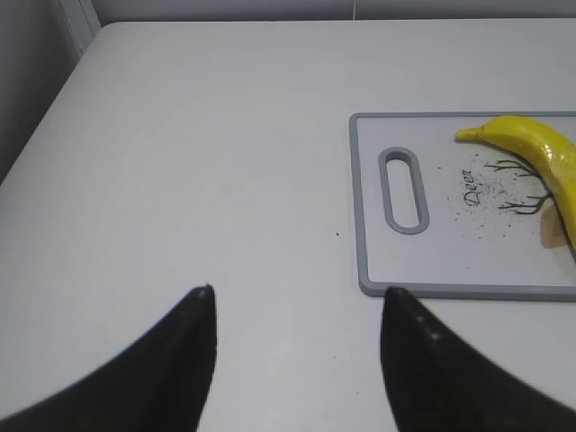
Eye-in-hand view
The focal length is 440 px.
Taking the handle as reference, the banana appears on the right side in the photo.
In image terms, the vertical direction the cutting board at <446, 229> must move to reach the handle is up.
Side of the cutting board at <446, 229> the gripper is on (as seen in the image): left
